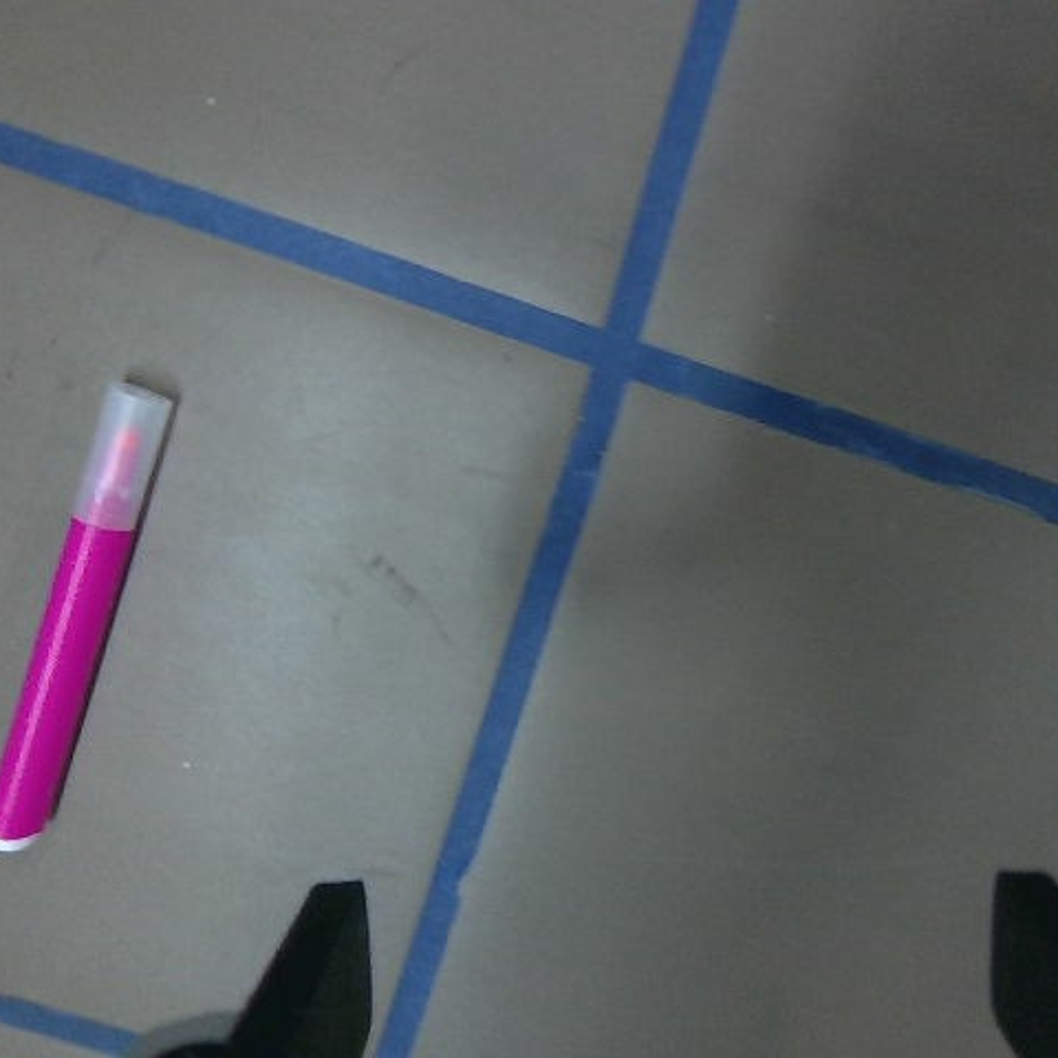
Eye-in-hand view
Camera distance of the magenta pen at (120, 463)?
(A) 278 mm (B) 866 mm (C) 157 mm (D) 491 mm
A

